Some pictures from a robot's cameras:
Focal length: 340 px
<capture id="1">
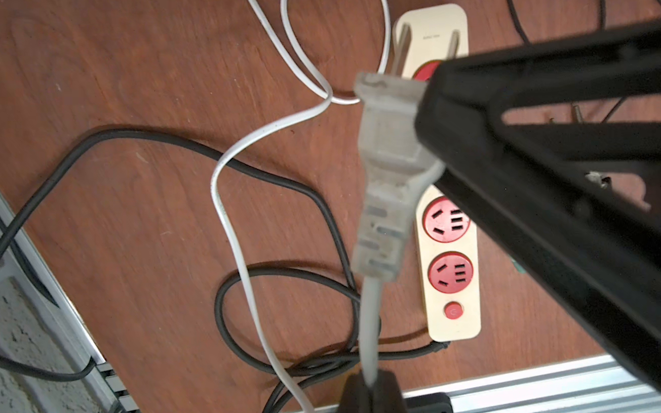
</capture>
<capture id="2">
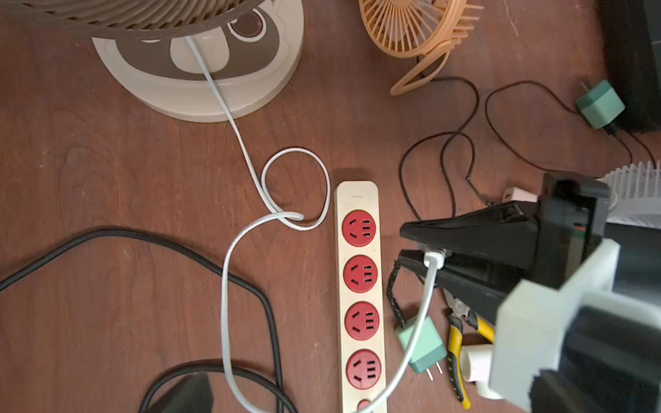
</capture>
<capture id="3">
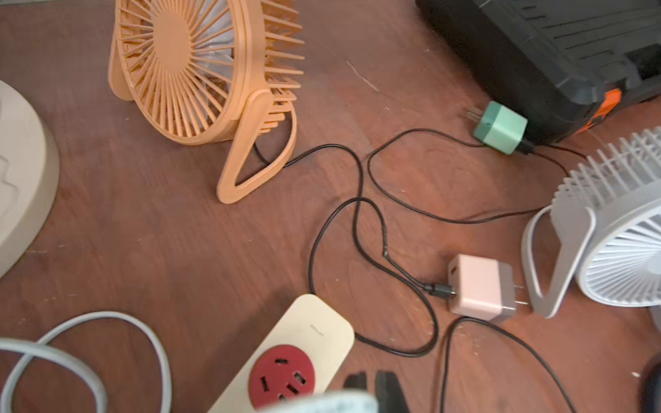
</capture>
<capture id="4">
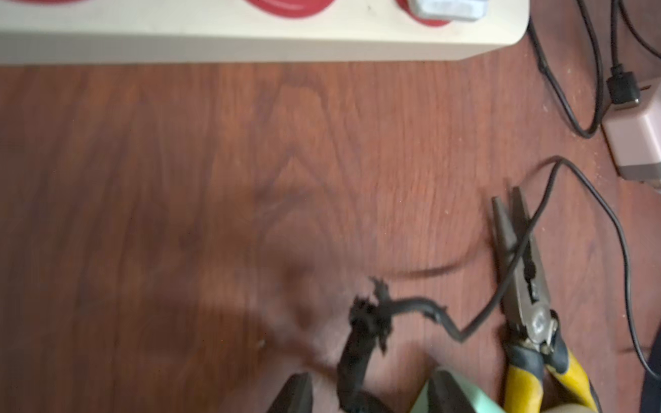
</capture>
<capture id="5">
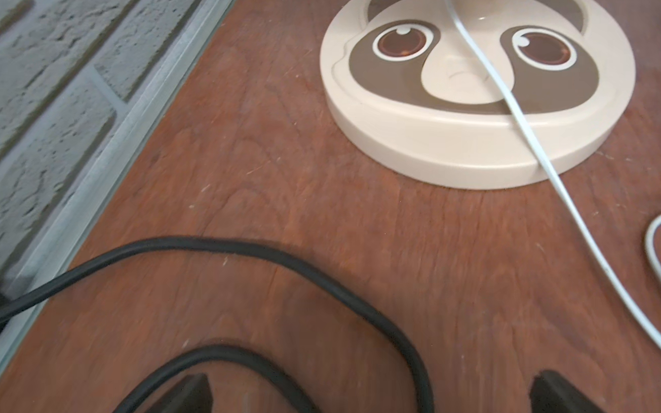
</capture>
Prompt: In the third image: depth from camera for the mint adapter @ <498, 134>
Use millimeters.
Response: 325

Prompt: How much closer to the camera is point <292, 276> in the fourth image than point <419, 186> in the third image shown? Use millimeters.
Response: 200

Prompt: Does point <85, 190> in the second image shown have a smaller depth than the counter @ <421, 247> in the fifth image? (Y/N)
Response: N.

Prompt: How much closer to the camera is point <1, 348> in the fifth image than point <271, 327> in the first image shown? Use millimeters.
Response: 146

